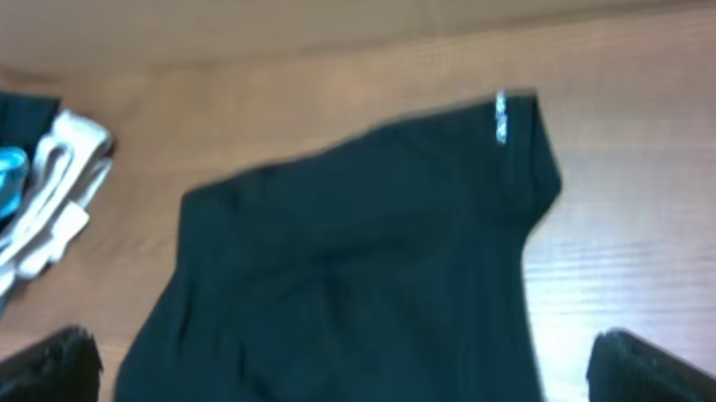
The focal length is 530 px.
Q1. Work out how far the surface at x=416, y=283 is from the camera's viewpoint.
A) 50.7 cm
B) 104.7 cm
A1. A

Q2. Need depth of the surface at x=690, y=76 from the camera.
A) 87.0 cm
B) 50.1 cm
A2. B

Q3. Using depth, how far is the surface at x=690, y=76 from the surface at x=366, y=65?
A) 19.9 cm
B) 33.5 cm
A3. B

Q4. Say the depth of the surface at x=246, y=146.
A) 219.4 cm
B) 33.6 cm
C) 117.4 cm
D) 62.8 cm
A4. D

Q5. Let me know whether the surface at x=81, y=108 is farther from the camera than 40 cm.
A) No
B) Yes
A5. B

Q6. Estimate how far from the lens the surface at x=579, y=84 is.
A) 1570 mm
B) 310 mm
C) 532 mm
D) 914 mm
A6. C

